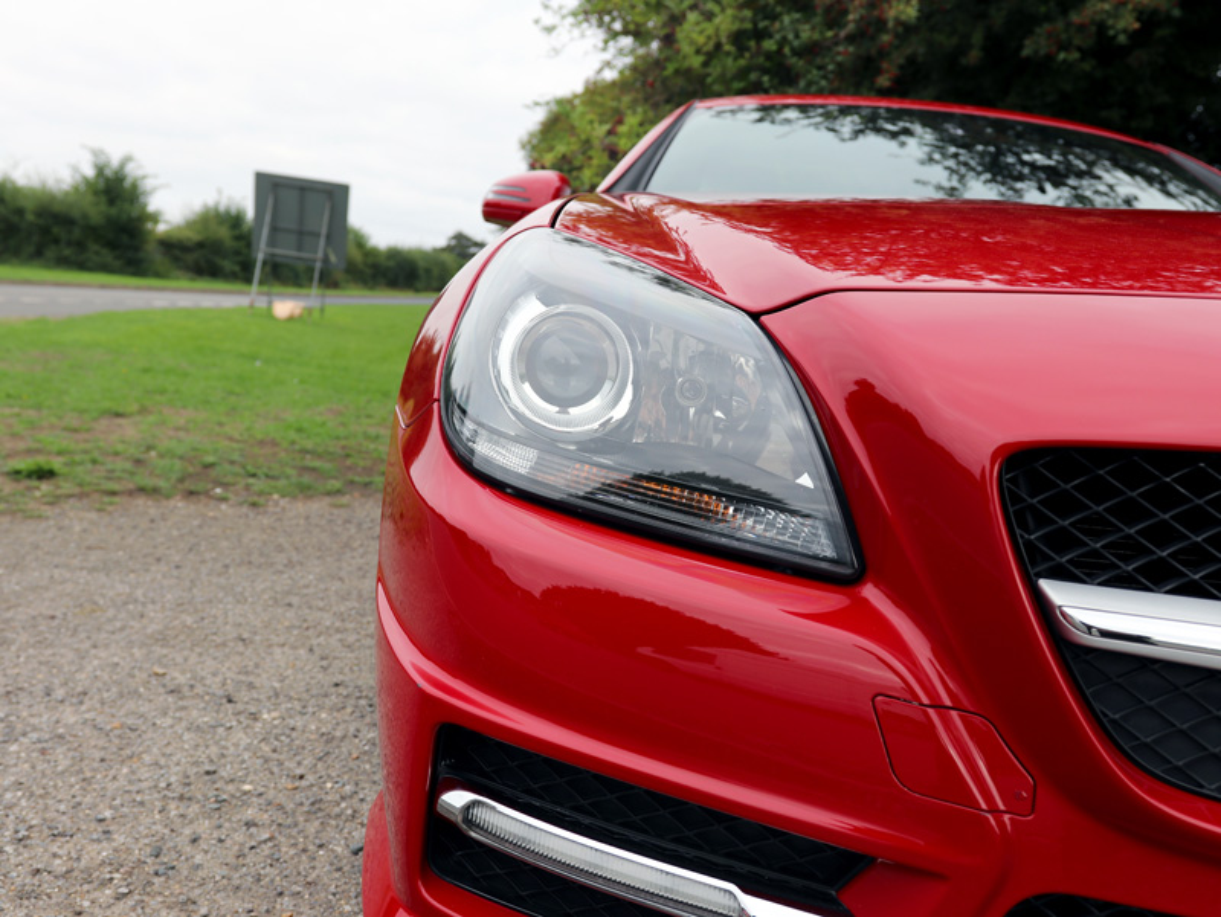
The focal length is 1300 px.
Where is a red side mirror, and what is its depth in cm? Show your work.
Pixel: (524, 196)
Edge pixels: (484, 211), (567, 179)
Span in pixels = sqrt((567 - 484)^2 + (211 - 179)^2) = 89 px
Actual span: about 21.0 cm
Distance from the camera = focal length * actual span / span in pixels = 1300 * 21.0 / 89 = 306.7 cm
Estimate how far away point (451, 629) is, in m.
2.41
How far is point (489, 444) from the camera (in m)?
2.44
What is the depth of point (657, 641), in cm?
237.0
